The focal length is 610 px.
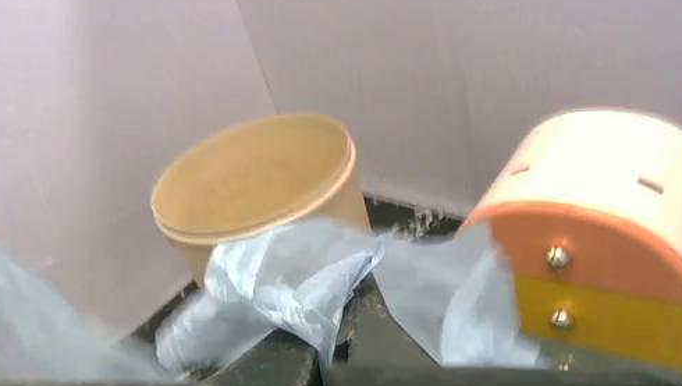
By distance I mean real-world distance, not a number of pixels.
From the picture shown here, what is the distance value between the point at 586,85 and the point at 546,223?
28.1cm

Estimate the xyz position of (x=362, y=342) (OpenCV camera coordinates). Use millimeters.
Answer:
(4, 24, 95)

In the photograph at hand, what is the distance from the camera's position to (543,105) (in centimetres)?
74.7

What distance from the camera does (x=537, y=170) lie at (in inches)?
21.21

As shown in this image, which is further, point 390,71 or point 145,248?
point 145,248

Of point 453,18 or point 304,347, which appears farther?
point 453,18

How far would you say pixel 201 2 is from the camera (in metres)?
0.952

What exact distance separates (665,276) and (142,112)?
737 millimetres

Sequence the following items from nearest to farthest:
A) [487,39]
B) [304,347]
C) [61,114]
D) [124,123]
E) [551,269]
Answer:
[304,347], [551,269], [487,39], [61,114], [124,123]

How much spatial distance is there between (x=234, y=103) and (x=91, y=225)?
30.5 centimetres

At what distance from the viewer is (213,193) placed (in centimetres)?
79.0

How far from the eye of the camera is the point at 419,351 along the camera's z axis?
9.1 centimetres

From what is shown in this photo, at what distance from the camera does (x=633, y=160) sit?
1.689ft

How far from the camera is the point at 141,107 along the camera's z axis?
0.909 meters

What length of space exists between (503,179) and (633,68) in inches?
8.71

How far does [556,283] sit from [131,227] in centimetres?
65.4

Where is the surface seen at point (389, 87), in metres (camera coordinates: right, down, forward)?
(0.073, -0.156, 0.896)

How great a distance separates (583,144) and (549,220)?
106 mm

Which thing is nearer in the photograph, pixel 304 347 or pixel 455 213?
pixel 304 347

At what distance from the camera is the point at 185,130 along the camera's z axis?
972 mm

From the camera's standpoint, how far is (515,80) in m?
0.754

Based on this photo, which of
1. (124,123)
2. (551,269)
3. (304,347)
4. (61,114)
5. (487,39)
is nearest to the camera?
(304,347)

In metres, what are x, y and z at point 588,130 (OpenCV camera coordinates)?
(0.239, -0.060, 0.570)
